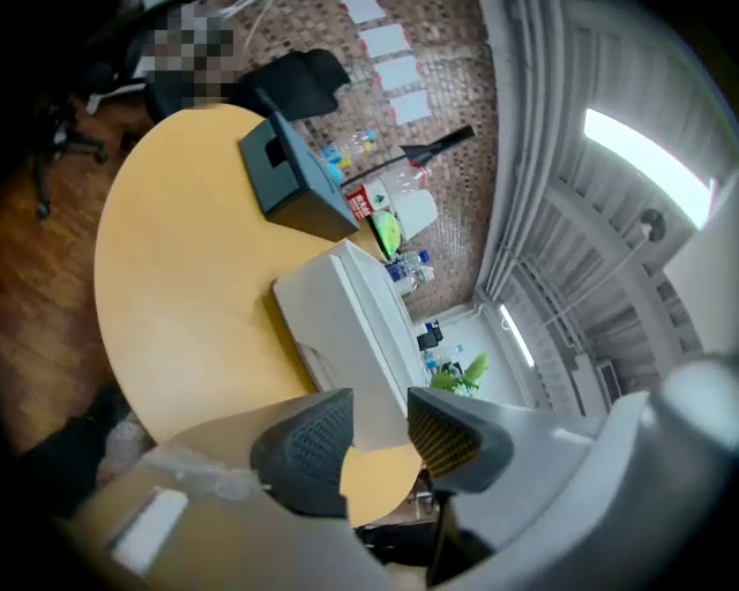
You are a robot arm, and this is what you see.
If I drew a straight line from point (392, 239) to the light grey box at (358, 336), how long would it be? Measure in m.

It comes to 0.51 m.

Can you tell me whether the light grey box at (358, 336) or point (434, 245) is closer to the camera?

That would be the light grey box at (358, 336).

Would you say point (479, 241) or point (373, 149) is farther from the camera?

My answer is point (479, 241).

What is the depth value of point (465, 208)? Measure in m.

Depth: 1.80 m.

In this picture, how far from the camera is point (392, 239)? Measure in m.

0.57 m, roughly.

